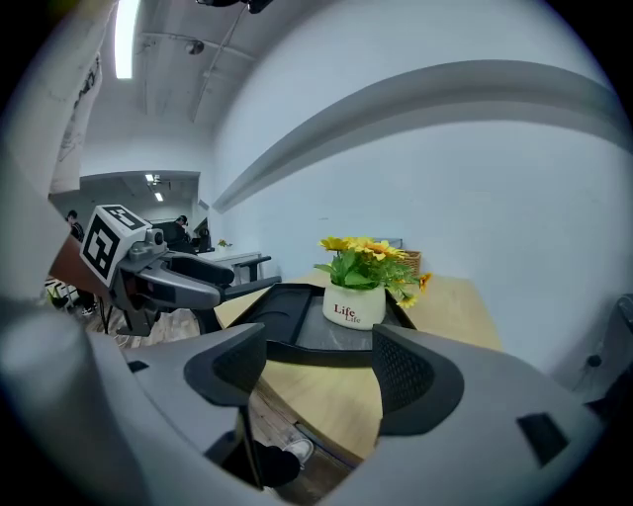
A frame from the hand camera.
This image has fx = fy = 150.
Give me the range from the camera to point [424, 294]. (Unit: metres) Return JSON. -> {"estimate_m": 0.377}
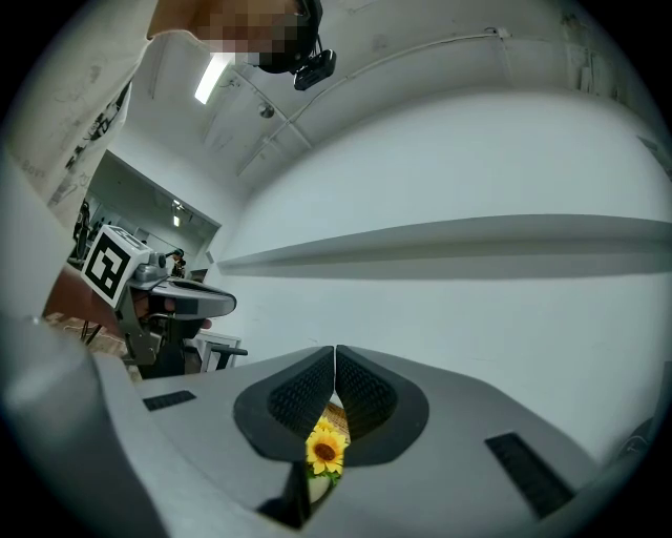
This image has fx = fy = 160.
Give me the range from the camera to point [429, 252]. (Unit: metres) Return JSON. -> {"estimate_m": 0.640}
